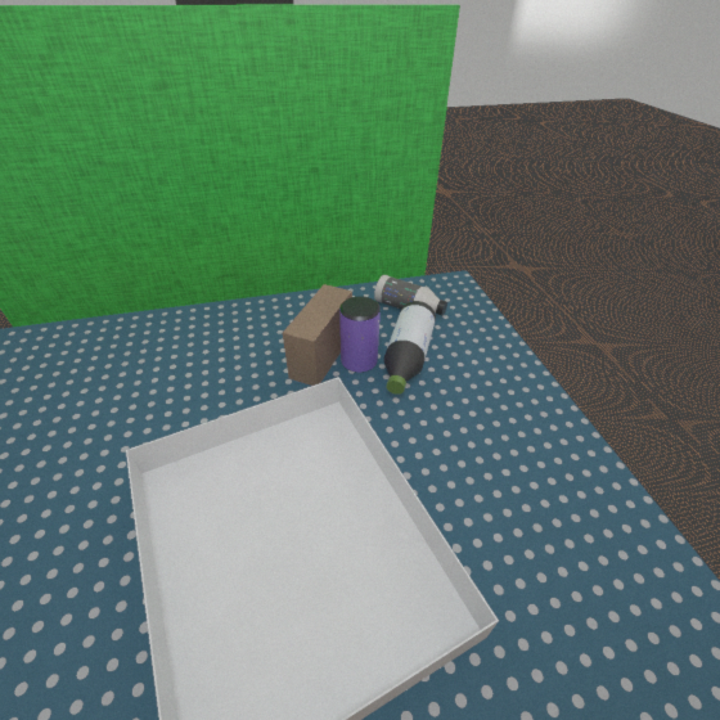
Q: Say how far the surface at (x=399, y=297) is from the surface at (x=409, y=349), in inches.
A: ~7.5 in
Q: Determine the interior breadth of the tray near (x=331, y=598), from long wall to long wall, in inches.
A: ~12.0 in
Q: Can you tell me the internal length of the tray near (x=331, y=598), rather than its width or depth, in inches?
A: ~14.7 in
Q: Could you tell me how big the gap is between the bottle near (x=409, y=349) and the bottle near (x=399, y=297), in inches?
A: ~1.1 in
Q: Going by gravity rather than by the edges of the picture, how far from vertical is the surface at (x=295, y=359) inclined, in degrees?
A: ~0 degrees
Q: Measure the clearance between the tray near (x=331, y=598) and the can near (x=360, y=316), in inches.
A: ~2.8 in
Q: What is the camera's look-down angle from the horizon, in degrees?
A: ~43 degrees
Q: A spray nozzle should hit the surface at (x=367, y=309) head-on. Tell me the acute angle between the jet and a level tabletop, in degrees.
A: ~88 degrees
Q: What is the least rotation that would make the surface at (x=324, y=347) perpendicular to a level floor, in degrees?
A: ~0 degrees
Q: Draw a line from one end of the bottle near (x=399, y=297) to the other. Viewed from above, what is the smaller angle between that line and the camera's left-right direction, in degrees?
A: ~30 degrees
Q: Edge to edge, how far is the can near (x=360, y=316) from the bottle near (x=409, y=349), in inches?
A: ~0.6 in
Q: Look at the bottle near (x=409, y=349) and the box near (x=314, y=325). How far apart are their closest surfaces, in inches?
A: ~3.2 in
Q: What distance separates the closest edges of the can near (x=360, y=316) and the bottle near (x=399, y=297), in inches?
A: ~5.2 in
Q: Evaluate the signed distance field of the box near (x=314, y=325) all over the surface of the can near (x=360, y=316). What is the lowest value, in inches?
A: ~0.3 in
